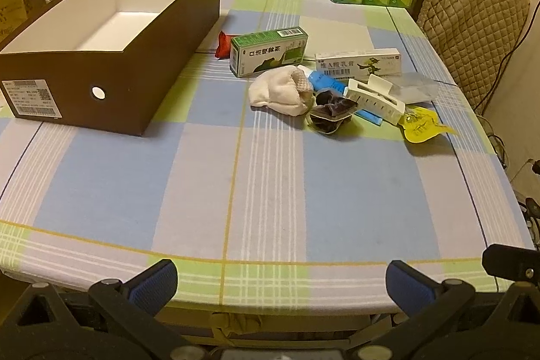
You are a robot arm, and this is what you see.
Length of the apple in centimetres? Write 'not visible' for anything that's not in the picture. not visible
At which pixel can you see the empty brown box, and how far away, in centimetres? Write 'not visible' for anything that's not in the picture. (x=127, y=55), 27.1 cm
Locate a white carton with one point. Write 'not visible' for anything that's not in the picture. (x=358, y=63)
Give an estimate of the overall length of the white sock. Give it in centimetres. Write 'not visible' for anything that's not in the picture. 8.4 cm
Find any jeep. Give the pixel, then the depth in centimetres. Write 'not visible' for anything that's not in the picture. not visible
